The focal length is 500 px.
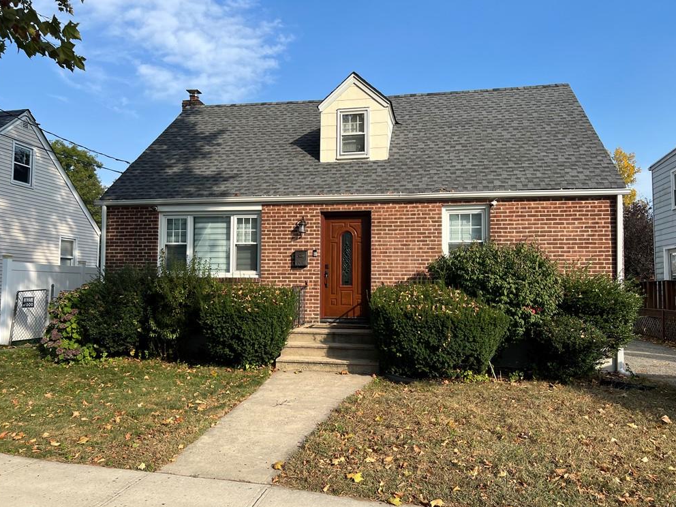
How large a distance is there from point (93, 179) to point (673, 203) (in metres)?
40.5

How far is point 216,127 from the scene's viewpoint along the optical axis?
43.0 ft

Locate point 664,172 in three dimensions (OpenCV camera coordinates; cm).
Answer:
(1112, -275, 1702)

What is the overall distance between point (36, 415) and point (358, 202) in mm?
6400

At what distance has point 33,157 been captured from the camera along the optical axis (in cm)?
1754

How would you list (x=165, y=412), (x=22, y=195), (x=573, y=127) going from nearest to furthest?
1. (x=165, y=412)
2. (x=573, y=127)
3. (x=22, y=195)

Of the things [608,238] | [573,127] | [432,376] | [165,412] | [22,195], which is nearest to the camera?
[165,412]

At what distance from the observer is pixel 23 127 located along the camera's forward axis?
1722 centimetres

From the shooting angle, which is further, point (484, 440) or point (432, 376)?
point (432, 376)

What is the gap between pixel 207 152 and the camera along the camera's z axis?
39.8ft

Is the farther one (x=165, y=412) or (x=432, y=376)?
(x=432, y=376)

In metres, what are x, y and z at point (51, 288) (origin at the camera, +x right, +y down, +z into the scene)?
(-6.94, 0.85, 12.23)

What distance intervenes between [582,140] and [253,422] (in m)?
8.67

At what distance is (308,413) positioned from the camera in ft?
20.0

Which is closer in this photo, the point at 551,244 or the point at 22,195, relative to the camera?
the point at 551,244

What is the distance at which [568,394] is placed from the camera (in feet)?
22.9

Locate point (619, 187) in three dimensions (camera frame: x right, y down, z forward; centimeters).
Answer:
(498, -118, 887)

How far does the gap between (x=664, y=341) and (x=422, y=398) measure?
9.87m

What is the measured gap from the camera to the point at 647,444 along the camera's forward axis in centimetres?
497

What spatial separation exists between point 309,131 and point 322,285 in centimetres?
428

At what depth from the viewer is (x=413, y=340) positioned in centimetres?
737

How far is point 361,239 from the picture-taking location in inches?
400

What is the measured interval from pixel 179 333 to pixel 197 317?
428 mm
